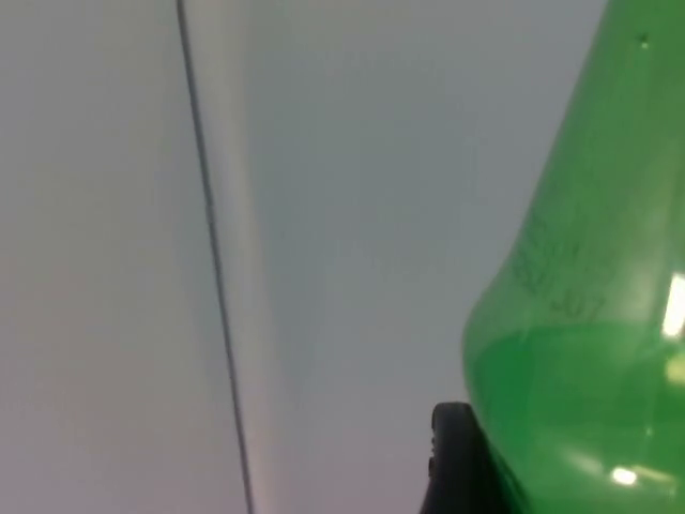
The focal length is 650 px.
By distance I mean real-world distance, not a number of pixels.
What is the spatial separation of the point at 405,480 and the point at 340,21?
0.240m

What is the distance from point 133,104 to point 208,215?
0.051m

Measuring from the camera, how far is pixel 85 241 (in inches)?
9.56

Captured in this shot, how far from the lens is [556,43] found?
272 millimetres

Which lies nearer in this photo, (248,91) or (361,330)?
(248,91)

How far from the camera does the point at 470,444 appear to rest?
3.84 inches

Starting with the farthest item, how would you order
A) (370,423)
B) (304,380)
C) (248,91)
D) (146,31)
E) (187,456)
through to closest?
(370,423) → (304,380) → (187,456) → (248,91) → (146,31)

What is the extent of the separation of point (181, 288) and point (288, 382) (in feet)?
0.237

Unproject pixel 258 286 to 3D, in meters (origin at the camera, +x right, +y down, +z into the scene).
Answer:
(-0.039, 0.008, 0.287)

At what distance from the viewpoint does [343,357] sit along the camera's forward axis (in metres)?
0.321

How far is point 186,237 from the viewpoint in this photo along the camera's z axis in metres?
0.264

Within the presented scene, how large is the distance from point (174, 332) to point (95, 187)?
66 millimetres

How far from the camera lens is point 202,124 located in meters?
0.259

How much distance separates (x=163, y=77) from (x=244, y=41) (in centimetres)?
3.6

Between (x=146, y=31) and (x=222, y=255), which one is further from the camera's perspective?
(x=222, y=255)

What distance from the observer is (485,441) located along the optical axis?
9.9 cm

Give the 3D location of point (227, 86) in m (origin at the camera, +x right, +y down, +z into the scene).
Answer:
(-0.047, -0.072, 0.259)

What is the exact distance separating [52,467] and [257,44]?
182mm

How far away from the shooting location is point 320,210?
0.295m

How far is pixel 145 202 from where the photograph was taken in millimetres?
252

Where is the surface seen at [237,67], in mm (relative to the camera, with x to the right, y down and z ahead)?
(-43, -79, 259)

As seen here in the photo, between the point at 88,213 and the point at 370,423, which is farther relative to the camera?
the point at 370,423

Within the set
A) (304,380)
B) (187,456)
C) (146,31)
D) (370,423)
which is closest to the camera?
(146,31)
